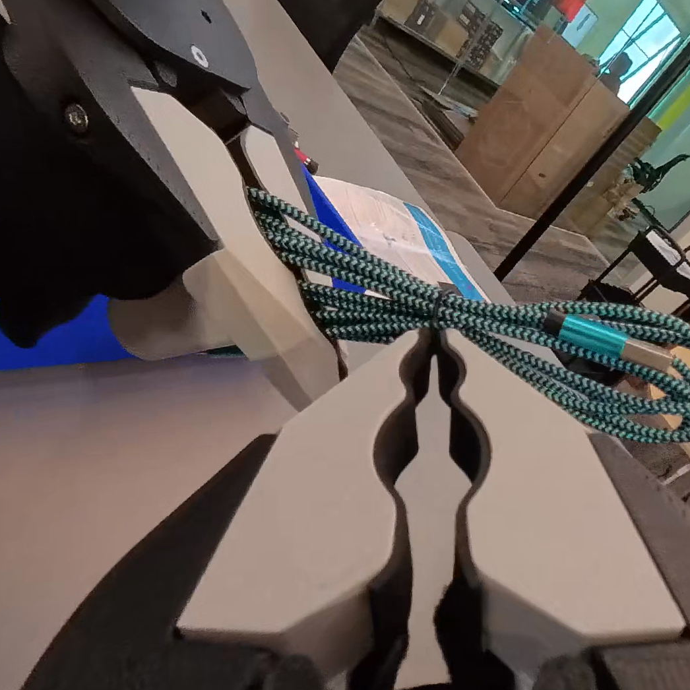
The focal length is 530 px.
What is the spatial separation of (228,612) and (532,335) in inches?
3.94

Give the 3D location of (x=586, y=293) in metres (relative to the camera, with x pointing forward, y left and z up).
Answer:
(2.140, -1.043, 0.215)

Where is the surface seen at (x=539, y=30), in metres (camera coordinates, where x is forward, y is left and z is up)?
(3.298, -1.244, 1.942)

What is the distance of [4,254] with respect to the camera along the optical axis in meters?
0.179

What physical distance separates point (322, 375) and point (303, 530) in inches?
3.22

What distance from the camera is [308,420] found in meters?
0.100

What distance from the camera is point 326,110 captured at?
1024 millimetres

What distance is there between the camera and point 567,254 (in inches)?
147.50

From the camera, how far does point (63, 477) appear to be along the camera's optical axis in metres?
0.335

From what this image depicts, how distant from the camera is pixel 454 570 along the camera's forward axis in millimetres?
408

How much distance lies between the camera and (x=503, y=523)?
2.86 inches

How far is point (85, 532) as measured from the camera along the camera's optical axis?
31.7cm

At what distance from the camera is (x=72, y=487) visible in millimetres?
333

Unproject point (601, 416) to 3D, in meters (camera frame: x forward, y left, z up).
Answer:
(0.137, -0.073, -0.020)
